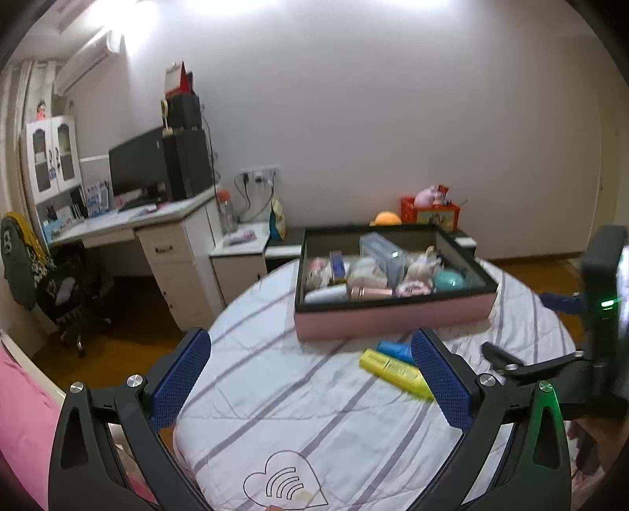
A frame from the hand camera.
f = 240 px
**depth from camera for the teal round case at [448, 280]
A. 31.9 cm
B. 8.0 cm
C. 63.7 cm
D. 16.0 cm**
A.

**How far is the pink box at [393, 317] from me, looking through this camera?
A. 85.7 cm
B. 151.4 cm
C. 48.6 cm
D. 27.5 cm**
D.

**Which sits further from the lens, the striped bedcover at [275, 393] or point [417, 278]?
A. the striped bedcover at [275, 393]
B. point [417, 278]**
B.

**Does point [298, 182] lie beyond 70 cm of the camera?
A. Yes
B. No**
A.

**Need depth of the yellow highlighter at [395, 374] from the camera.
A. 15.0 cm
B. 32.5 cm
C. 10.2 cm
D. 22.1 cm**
D.

